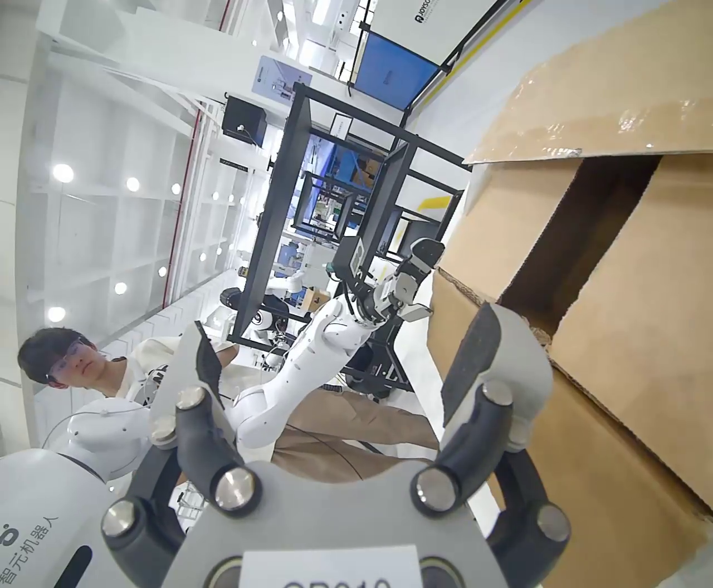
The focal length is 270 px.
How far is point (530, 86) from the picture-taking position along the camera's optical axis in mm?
231

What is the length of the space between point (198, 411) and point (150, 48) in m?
4.191

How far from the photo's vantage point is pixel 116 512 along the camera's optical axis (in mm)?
61

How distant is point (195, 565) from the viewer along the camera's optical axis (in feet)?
0.155

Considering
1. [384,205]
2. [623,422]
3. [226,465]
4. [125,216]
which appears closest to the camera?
[226,465]

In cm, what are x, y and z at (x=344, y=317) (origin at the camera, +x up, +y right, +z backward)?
(-4.1, -0.5, -49.6)

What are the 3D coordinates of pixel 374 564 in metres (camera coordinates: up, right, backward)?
(-0.047, 0.005, -0.046)

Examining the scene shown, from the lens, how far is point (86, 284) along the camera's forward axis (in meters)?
3.479

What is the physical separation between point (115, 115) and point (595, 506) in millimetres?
4860

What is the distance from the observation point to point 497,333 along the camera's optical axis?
0.268 feet

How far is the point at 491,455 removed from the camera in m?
0.062

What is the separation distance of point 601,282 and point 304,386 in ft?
1.612

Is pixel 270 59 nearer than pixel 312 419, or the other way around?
pixel 312 419

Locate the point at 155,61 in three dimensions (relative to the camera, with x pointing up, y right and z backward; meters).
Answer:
(2.539, -2.048, -2.627)

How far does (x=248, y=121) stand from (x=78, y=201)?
2249 mm

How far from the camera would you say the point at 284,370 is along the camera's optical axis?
0.542 metres

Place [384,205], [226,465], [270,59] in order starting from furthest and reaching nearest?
[270,59]
[384,205]
[226,465]

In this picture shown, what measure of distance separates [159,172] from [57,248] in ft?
6.131

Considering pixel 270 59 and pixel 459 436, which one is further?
pixel 270 59

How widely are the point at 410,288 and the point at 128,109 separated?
4775 millimetres

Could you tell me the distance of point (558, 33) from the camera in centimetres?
127.5

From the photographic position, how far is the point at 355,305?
454mm

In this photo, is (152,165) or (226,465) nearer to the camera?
(226,465)
